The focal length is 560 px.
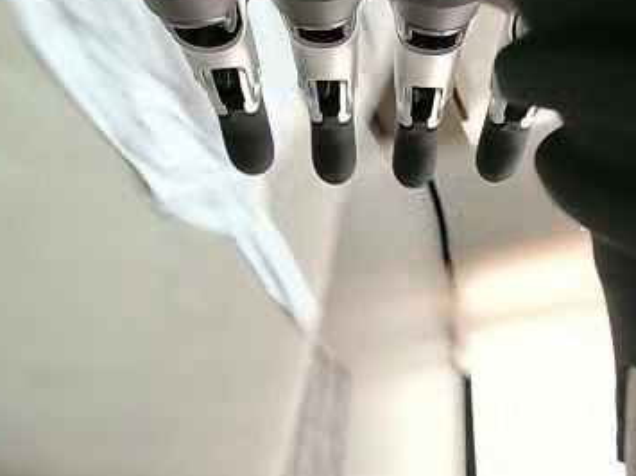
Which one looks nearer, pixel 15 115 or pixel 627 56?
pixel 627 56

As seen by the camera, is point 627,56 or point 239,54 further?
point 239,54

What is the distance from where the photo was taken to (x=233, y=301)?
0.489m

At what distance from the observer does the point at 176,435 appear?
41.9 centimetres

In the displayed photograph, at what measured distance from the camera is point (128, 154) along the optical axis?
0.421 m

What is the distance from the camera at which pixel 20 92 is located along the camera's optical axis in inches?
14.46

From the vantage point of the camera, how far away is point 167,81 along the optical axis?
1.451ft

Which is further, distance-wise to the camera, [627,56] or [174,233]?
[174,233]

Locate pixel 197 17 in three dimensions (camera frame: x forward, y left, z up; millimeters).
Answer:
(103, 20, 38)

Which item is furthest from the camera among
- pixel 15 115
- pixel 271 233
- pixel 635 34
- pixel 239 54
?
pixel 271 233

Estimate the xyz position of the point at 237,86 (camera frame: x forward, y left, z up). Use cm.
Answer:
(14.2, 1.9, 3.7)

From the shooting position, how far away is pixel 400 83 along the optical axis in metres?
0.152

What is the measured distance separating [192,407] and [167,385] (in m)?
0.030

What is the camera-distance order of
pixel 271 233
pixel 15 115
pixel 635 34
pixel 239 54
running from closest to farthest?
1. pixel 635 34
2. pixel 239 54
3. pixel 15 115
4. pixel 271 233

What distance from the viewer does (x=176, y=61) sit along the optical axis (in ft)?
1.439

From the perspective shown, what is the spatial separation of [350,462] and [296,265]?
1.073 meters

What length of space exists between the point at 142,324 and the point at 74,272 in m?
0.061

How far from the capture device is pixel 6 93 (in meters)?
0.360

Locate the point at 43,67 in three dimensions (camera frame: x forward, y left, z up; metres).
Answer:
(0.383, 0.172, 0.107)

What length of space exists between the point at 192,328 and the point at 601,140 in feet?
1.373

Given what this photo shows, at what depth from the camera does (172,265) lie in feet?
1.448

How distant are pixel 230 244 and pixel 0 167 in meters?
0.188

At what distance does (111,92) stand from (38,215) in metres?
0.105
